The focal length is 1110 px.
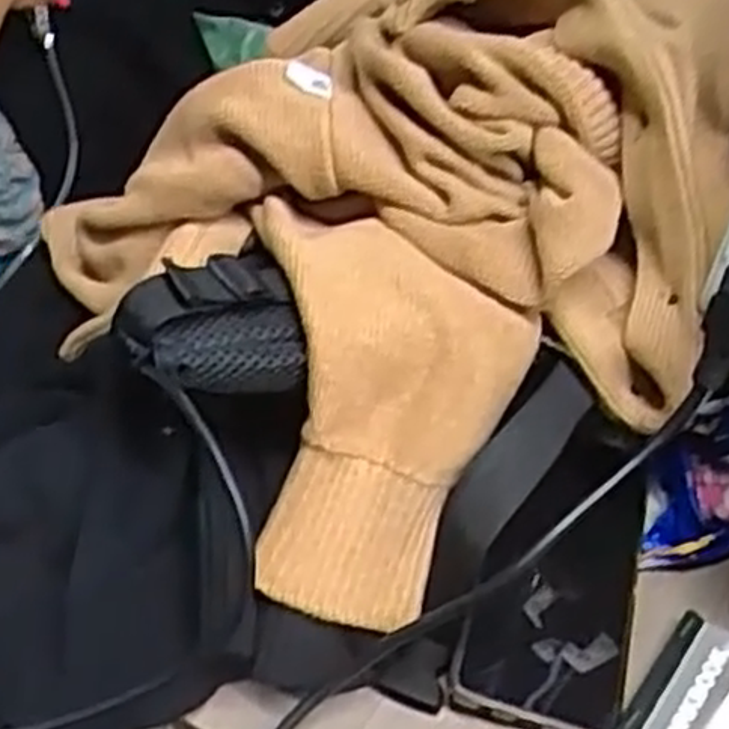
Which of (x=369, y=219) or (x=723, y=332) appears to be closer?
(x=723, y=332)

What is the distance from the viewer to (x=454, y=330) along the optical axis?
19.27 inches

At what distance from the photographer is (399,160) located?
1.727 ft

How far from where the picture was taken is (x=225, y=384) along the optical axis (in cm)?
46.1

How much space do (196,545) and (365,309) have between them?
13.1 cm

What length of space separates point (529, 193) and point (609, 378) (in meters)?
0.09

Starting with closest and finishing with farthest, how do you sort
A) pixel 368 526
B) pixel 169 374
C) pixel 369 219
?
pixel 169 374
pixel 368 526
pixel 369 219

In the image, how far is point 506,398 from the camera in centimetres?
49.9

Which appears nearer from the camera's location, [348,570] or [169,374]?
[169,374]

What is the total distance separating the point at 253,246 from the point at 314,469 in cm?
14.8

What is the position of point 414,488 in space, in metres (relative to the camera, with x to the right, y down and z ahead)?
(0.022, 0.055, 0.488)

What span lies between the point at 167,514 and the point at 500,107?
236 millimetres

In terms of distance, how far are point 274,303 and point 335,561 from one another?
11.6 centimetres

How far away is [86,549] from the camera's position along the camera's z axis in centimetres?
50.3

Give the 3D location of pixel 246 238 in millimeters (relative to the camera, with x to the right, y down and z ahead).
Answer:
(-61, -65, 571)

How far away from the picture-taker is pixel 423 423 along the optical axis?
489mm

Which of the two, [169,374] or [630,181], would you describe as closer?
[169,374]

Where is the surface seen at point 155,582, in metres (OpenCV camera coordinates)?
(-0.095, 0.099, 0.499)

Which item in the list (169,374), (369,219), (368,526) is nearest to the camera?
(169,374)

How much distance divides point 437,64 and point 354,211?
79 mm

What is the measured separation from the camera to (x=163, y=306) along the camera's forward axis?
448 millimetres

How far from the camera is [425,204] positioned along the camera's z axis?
52.2 cm

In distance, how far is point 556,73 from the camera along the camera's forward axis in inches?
20.05
